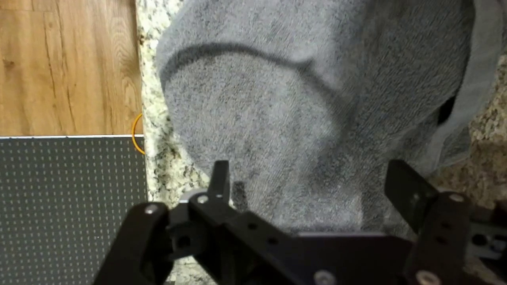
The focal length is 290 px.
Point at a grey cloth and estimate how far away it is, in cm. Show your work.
Position in the image: (269, 111)
Edges: (170, 119), (472, 119)
Size in the image = 472 - 170 = 302 px
Real size ~ 23.1 cm
Distance from the camera = focal length * real size / size in the image = 290 * 23.1 / 302 = 22.2 cm
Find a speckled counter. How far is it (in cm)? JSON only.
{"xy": [157, 166], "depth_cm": 28.8}
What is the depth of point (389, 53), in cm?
21.1
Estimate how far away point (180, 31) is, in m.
0.254
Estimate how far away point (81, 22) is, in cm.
100.7
